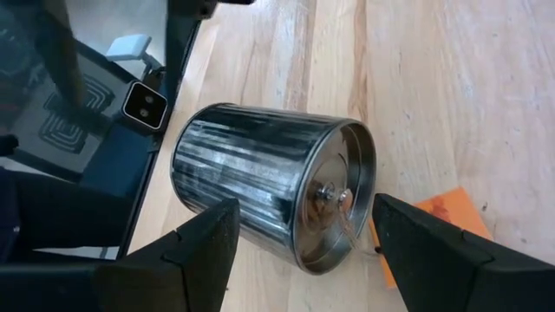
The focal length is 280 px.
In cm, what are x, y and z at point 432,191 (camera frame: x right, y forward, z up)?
(8.3, 15.1, -1.8)

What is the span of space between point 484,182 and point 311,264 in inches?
3.76

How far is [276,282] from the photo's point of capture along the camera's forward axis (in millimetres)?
178

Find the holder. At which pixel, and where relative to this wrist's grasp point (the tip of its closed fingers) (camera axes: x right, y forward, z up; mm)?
[269,195], offset (-14, 6, 3)

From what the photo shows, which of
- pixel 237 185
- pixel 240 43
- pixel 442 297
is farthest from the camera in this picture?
pixel 240 43

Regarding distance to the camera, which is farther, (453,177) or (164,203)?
(164,203)

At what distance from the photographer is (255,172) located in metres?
0.12

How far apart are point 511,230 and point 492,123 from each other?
0.185 ft

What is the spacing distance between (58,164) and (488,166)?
1335mm

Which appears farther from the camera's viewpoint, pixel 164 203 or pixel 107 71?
pixel 107 71

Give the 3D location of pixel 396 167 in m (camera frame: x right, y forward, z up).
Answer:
(0.071, 0.166, -0.005)

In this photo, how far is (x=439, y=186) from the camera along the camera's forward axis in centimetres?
15.0

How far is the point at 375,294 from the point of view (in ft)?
0.48

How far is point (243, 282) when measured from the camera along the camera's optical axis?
0.628 ft

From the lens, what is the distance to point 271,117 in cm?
13.9

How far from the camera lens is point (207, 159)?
14.3 centimetres

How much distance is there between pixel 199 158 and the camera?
0.481ft
